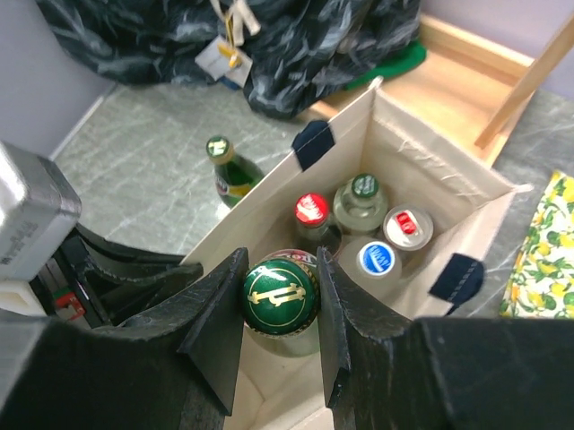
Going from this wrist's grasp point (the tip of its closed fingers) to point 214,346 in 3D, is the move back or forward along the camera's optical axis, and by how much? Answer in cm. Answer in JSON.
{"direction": "back", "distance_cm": 10.6}

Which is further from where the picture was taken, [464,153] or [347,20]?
[347,20]

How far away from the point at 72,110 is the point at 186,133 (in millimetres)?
233

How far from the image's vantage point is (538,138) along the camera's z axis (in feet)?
1.76

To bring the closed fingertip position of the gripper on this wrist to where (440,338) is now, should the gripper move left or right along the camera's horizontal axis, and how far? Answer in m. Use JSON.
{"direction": "right", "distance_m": 0.019}

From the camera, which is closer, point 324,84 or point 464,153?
point 464,153

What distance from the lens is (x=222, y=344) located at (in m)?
0.04

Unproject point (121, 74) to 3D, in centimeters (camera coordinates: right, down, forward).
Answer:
(-28.6, -23.0, 58.0)

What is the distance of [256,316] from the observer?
7.8 cm

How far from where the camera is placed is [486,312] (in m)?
0.47

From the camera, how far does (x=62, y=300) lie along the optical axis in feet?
0.54

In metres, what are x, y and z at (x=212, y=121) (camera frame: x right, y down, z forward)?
(-0.139, -0.156, 0.600)

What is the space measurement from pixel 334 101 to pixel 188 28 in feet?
0.80

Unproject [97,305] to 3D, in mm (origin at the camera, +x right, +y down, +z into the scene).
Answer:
(-106, 49, 188)

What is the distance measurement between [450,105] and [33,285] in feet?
1.91

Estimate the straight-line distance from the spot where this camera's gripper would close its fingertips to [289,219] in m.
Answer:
0.21

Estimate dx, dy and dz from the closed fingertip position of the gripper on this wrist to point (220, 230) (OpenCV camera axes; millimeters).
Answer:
(-54, -4, 136)

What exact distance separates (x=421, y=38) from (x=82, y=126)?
23.94 inches

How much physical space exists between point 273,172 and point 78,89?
542mm

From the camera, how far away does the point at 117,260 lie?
21.7 centimetres

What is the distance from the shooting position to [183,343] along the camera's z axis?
3.8 centimetres

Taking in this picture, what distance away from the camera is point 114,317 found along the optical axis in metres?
0.23

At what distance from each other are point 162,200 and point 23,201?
459 millimetres

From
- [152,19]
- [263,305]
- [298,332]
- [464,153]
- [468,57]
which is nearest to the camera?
[298,332]

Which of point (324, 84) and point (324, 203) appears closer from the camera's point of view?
point (324, 203)

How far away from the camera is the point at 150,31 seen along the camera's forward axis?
50.4 centimetres

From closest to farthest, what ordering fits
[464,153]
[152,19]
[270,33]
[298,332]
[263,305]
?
[298,332]
[263,305]
[464,153]
[152,19]
[270,33]
